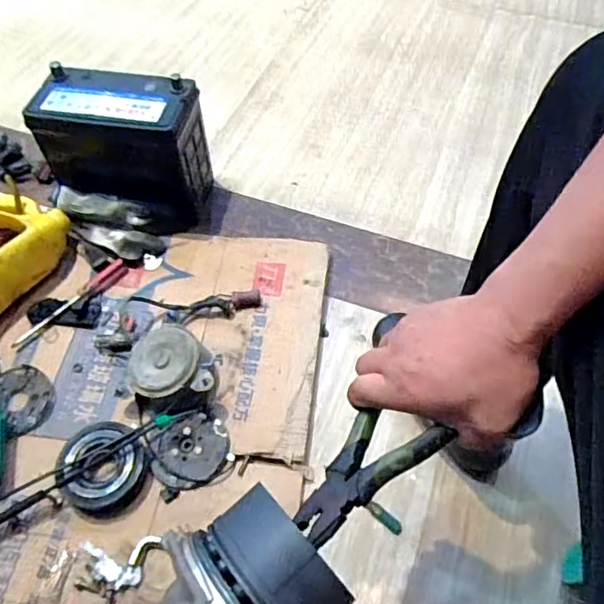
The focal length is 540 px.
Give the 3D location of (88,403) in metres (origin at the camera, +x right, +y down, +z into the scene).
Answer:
(-0.293, 0.139, 0.748)

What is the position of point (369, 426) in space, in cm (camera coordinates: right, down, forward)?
(4.8, 8.9, 38.9)

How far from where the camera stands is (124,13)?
5.111 feet

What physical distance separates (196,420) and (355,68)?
0.88 m

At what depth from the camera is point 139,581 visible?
62.1cm

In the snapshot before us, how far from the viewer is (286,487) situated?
67.7 centimetres

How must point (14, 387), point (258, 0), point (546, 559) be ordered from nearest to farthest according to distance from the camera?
point (546, 559) → point (14, 387) → point (258, 0)

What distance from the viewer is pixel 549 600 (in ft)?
2.01

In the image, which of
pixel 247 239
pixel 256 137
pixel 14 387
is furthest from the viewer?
pixel 256 137

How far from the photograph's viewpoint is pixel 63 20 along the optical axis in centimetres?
172.8

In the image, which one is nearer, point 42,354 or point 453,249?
point 42,354

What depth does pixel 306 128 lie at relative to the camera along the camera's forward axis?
109.2 centimetres

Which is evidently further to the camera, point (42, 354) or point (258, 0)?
point (258, 0)

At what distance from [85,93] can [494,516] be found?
31.90 inches

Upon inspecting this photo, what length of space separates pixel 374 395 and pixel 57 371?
56.6cm

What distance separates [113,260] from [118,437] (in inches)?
12.27

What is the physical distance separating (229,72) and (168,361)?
774 mm

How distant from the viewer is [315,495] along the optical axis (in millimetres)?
373

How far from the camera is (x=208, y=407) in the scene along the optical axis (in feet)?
2.38

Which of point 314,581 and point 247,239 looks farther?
point 247,239

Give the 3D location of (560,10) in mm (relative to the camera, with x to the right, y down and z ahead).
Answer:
(704, -794, 1483)

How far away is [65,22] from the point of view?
1715 millimetres

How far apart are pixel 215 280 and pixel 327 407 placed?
268 millimetres
